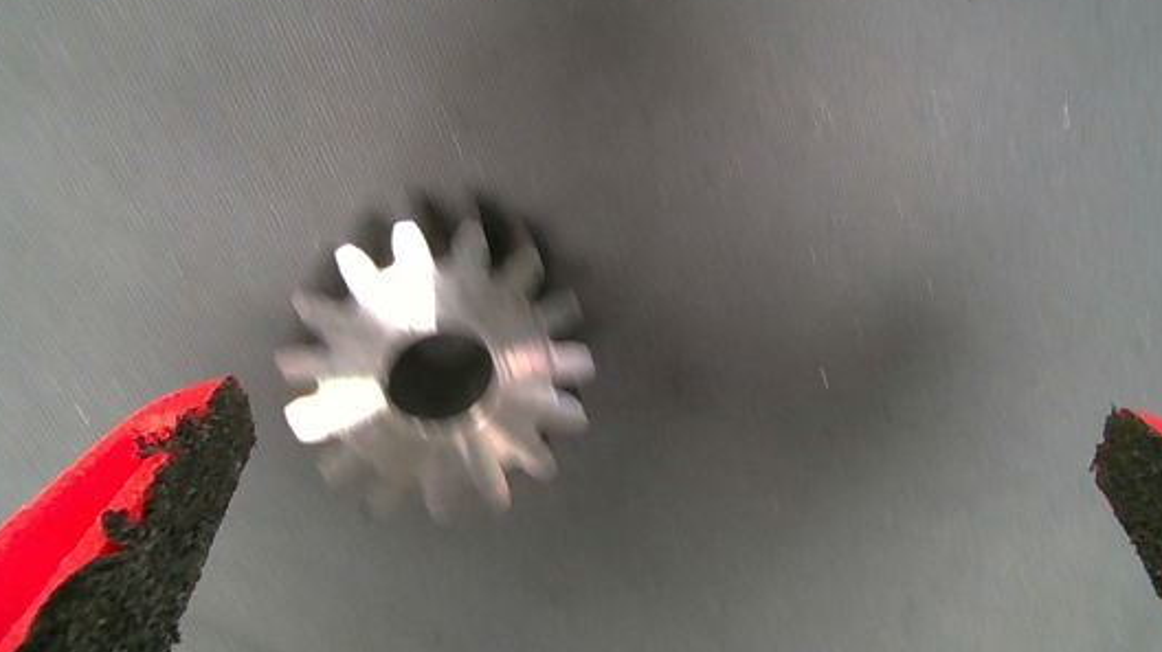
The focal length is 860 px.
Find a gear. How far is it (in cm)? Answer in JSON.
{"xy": [436, 372], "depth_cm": 13.6}
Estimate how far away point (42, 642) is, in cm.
6.1
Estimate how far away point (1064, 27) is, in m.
0.144
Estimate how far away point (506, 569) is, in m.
0.146
